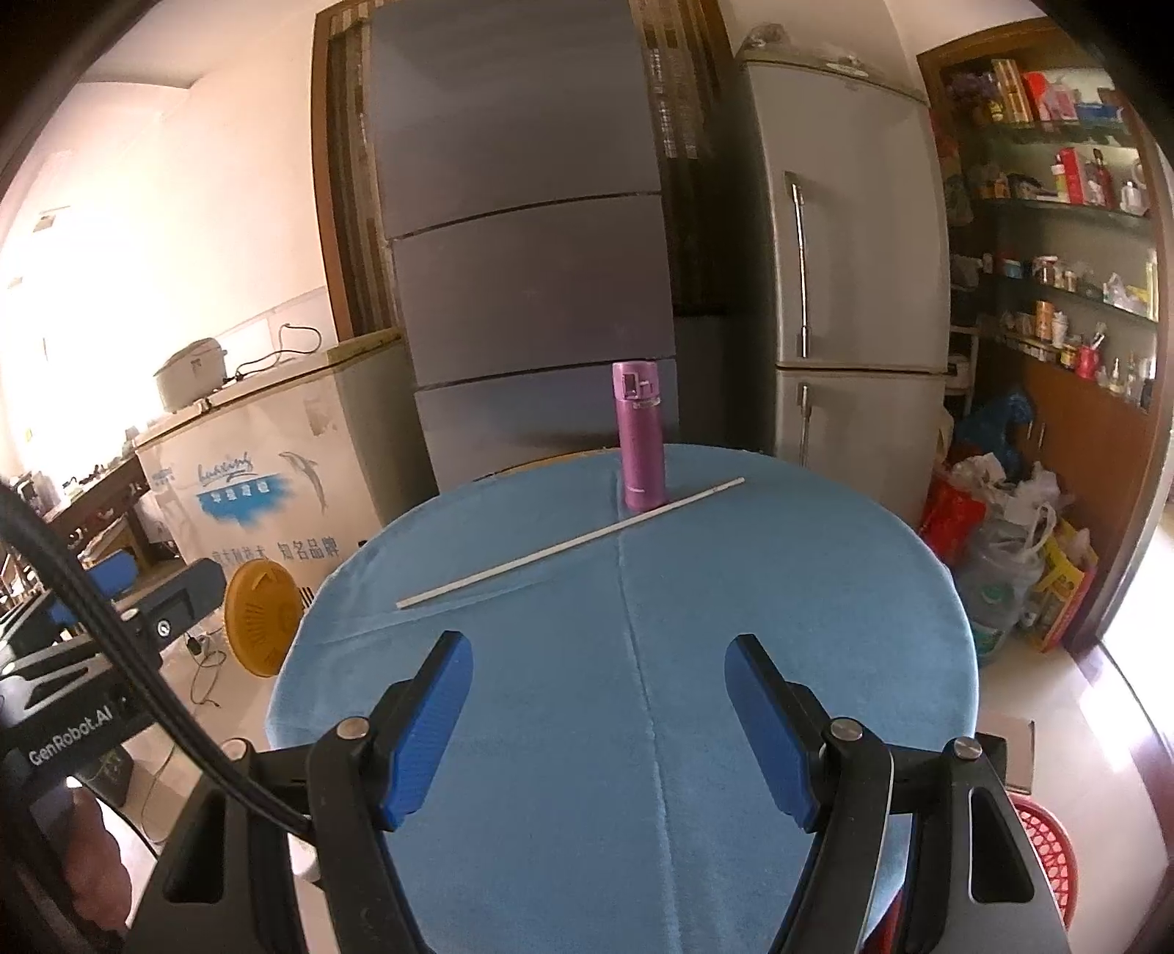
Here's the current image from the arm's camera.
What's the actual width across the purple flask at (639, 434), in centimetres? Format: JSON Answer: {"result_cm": 6.3}
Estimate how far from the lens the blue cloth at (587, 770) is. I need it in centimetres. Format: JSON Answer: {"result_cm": 33.2}
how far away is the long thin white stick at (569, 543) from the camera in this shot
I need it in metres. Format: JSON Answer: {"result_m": 0.625}
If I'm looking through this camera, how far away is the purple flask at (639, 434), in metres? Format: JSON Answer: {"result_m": 0.625}
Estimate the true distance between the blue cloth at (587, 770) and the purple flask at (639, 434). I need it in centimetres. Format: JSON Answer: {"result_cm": 44.3}
